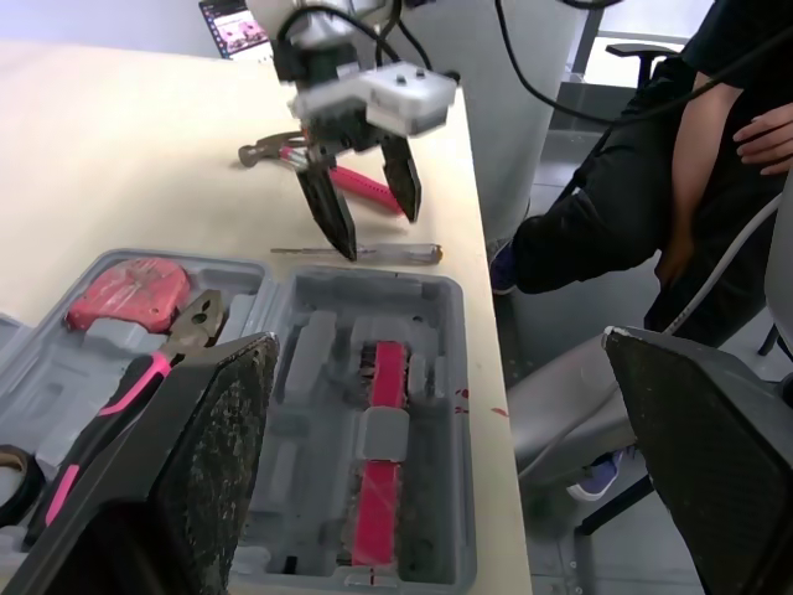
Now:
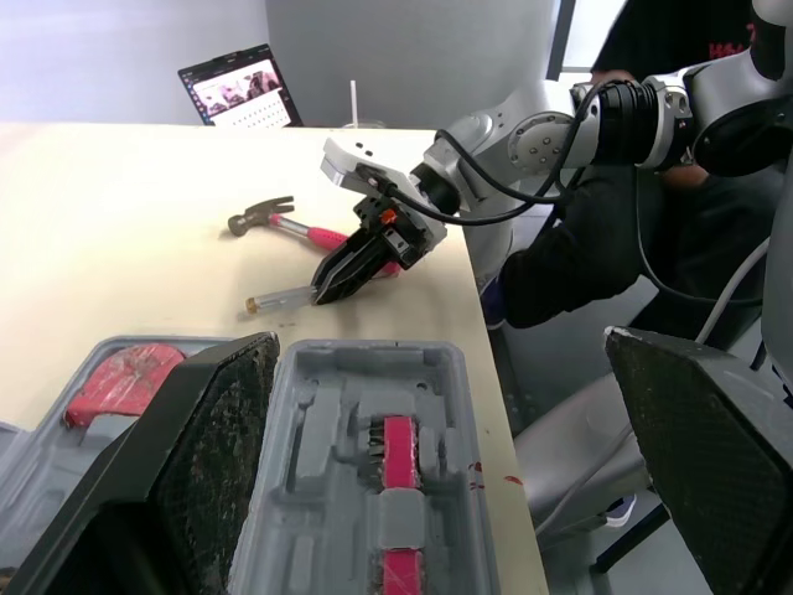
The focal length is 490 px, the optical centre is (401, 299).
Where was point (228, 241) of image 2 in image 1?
[237, 170]
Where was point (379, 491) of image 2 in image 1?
[365, 408]
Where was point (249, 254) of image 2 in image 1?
[257, 185]
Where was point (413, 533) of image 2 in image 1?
[394, 448]
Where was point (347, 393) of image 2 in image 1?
[343, 318]
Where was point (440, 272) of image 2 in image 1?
[447, 214]
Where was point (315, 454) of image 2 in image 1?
[305, 371]
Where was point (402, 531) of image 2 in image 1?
[383, 445]
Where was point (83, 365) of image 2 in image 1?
[86, 273]
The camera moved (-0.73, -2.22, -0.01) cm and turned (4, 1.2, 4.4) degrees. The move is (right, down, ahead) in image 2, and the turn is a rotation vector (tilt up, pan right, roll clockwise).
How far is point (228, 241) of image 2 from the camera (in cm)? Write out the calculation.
Same point in image 1: (237, 170)
Lens distortion: small
Without the rotation = (237, 170) rotated by (-4, -1.2, -4.4) degrees = (220, 218)
Shift in y = 218 - 241 = -23 px
Pixels from centre = 218 - 299 = -81 px
Depth = (focal length * move down - pixels from centre * move ahead) / shift = (490 * (-2.22) - (-81) * (-0.01)) / (-23) = (-1087.8 - 0.81) / (-23) = -1088.61 / (-23) = 47.3 cm
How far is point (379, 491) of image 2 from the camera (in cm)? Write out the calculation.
Same point in image 1: (365, 408)
Lens distortion: small
Without the rotation = (365, 408) rotated by (-4, -1.2, -4.4) degrees = (364, 448)
Shift in y = 448 - 491 = -43 px
Pixels from centre = 448 - 299 = 149 px
Depth = (focal length * move down - pixels from centre * move ahead) / shift = (490 * (-2.22) - 149 * (-0.01)) / (-43) = (-1087.8 - (-1.49)) / (-43) = -1086.31 / (-43) = 25.3 cm
